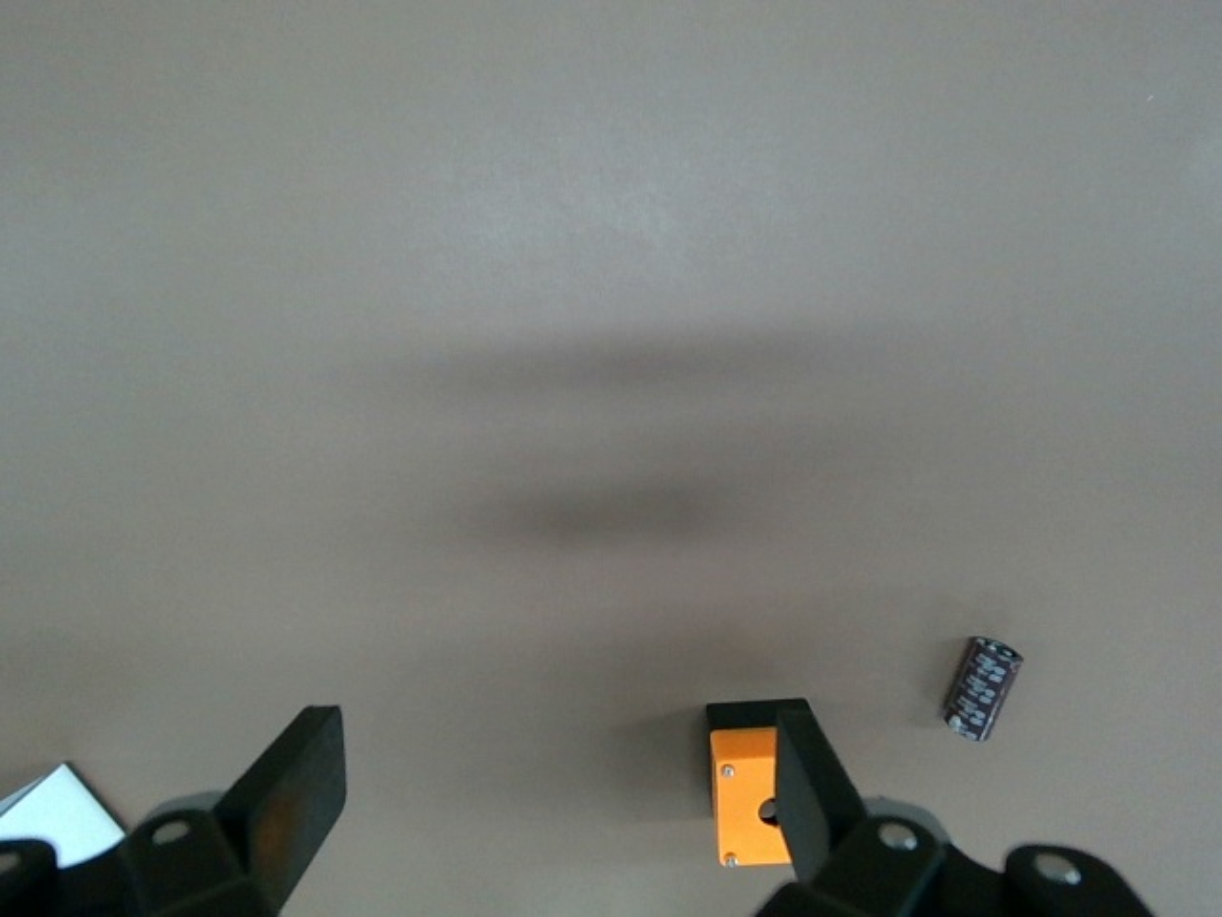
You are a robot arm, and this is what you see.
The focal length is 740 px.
If I'm looking through this camera, how far away is the black cylinder at (x=984, y=688) (cm)?
Answer: That's 47.9 cm.
Let me know the depth of the orange cube at (x=745, y=801). I need it in cm.
Answer: 45.9 cm.
The length of the black cylinder at (x=984, y=688) is what (cm)?
Answer: It comes to about 6.6 cm.
Distance of the orange cube at (x=745, y=801) relative to the black cylinder at (x=984, y=688) (cm)?
Answer: Close to 17.3 cm.
